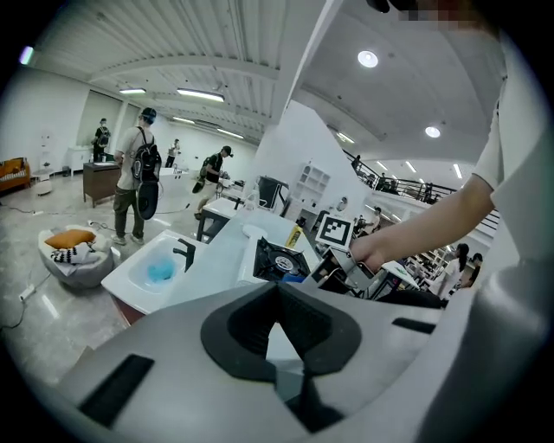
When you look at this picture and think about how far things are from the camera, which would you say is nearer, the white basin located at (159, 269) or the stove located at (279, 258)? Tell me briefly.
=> Going with the stove.
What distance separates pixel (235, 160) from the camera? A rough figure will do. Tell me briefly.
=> It's 551 cm away.
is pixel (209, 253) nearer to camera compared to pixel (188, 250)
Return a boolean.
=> true
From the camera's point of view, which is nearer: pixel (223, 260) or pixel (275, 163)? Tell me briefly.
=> Closer: pixel (223, 260)
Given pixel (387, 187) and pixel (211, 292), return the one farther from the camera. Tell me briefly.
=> My answer is pixel (387, 187).
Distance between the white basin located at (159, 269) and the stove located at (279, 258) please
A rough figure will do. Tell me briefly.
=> That's roughly 71 cm.
